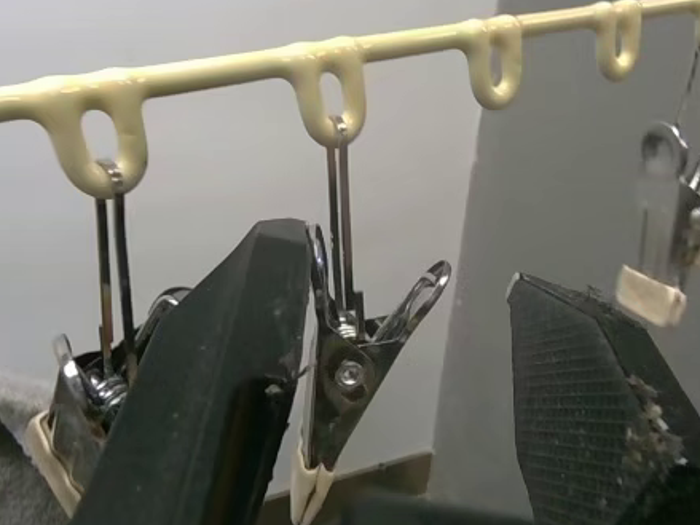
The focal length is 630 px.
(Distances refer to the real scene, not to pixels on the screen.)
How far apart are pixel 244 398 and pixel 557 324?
1.84 inches

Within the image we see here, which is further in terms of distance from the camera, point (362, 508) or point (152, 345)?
point (152, 345)

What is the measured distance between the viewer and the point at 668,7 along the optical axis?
0.187 metres

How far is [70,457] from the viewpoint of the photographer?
0.118 meters

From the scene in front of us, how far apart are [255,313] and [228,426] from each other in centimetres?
1.5

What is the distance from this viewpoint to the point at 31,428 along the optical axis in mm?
118

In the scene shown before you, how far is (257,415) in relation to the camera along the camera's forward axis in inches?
2.61

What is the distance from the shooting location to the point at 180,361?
6.8cm

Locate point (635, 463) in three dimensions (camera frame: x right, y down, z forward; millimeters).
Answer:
(30, 21, 67)

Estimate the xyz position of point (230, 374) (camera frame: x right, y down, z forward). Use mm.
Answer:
(-12, 11, 65)

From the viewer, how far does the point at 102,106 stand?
11.4 cm

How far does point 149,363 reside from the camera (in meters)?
0.070

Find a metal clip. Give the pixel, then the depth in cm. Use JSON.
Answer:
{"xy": [343, 406], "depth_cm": 12.5}

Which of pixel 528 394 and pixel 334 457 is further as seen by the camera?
pixel 334 457

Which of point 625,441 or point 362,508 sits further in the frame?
point 625,441

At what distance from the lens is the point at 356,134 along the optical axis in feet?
0.509

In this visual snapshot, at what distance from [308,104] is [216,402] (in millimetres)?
96

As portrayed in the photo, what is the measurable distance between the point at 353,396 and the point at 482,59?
0.094 m
